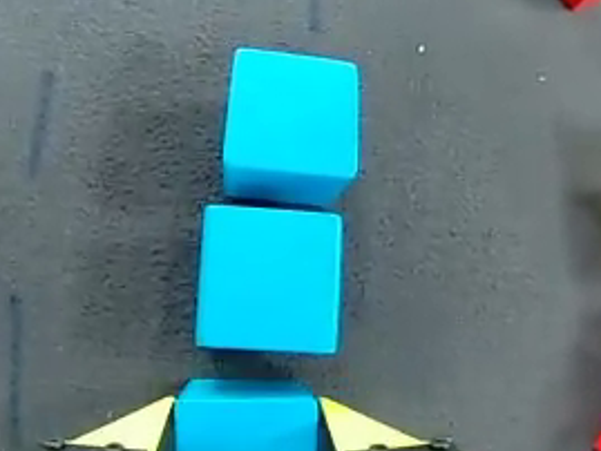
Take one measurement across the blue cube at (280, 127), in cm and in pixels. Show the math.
True size: about 3.0 cm
Endpoints: (225, 121), (358, 136)
Apparent size = sqrt((358 - 225)^2 + (136 - 121)^2) = 134 px
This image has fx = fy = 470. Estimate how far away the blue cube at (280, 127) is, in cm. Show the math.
Depth = focal length * true size / apparent size = 470 * 3.0 / 134 = 10.5 cm
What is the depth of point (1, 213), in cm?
12.8
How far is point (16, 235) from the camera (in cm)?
12.7
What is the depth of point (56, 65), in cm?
13.7
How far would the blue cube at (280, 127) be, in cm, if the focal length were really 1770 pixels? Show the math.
Depth = focal length * true size / apparent size = 1770 * 3.0 / 134 = 39.6 cm
